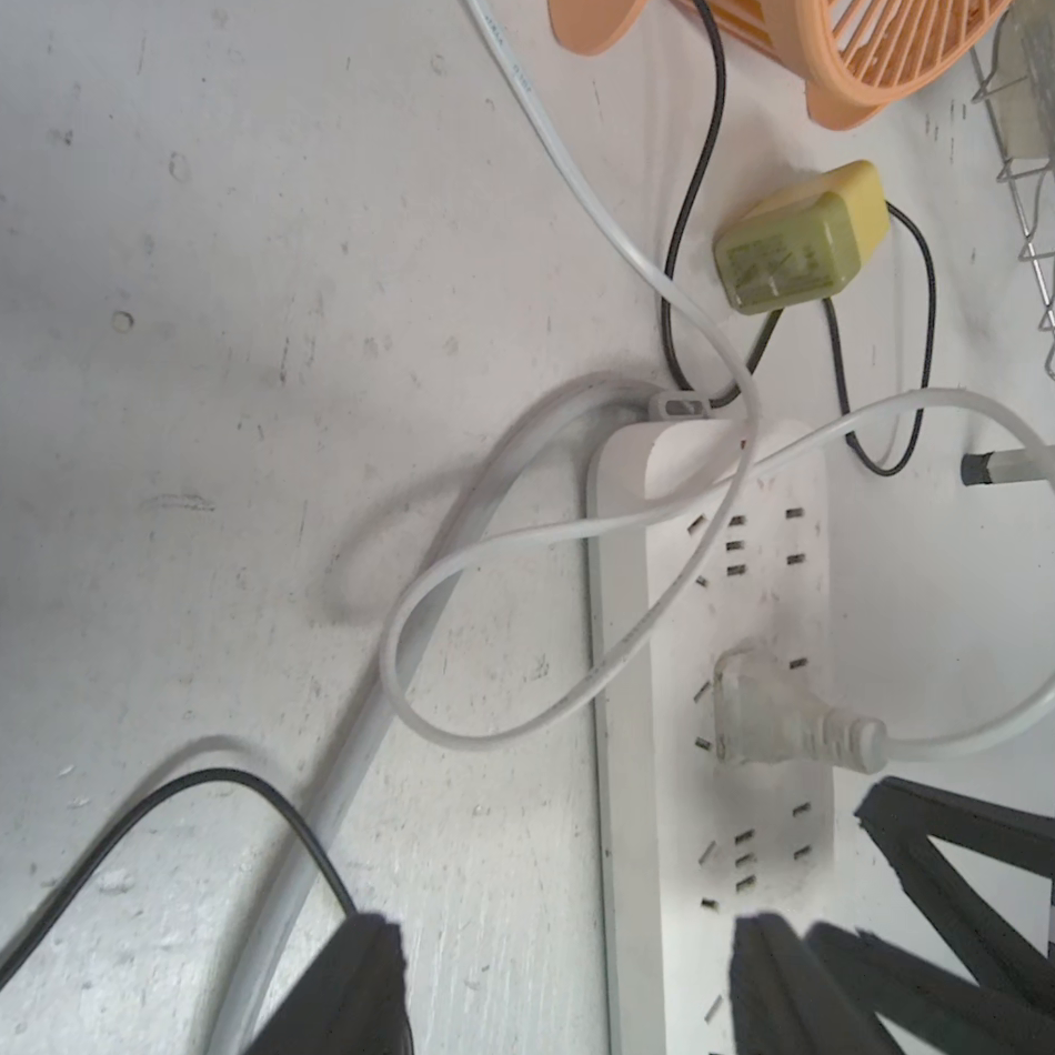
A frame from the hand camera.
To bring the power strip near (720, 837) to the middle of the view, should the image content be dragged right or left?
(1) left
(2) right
1
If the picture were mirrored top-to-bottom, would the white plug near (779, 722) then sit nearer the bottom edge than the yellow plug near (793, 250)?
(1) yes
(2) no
2
